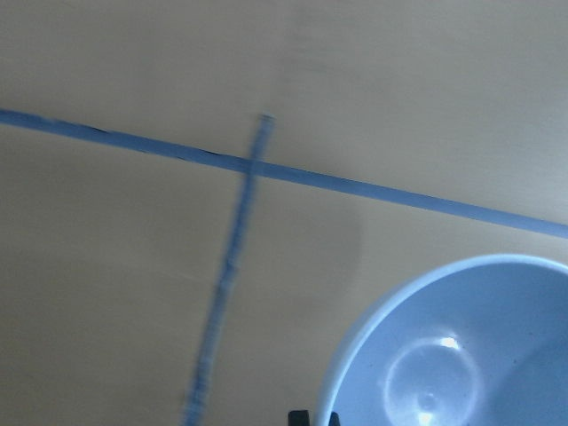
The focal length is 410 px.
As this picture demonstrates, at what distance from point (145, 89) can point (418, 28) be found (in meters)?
0.197

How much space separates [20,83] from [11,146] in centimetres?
4.0

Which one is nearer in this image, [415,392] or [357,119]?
[415,392]

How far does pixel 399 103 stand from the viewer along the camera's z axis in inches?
11.52

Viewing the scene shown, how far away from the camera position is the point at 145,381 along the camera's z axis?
26.0 centimetres

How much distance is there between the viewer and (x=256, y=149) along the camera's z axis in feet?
0.910

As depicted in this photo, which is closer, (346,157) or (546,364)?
(546,364)

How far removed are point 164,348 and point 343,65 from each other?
0.224m

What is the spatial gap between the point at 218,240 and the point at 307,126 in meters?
0.098

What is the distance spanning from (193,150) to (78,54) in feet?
0.309

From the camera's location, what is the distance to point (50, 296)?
25.5cm

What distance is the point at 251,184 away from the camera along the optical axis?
27.6cm

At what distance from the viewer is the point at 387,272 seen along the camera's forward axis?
0.937 feet

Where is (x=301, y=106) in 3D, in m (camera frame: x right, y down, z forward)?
(0.012, -0.075, 0.283)

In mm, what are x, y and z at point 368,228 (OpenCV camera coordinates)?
(58, 9, 285)

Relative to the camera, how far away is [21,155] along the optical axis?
0.256 meters

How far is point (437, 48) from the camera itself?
29.9cm

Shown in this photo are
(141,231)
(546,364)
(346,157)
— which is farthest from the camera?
(346,157)

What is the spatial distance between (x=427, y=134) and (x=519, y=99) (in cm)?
7.9

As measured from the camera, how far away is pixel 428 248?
0.955 ft

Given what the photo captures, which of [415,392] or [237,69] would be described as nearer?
[415,392]

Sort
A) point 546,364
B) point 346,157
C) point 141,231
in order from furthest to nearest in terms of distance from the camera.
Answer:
point 346,157 > point 141,231 > point 546,364

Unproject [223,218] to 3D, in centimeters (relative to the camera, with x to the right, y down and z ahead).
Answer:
(-4.0, 0.2, 27.2)
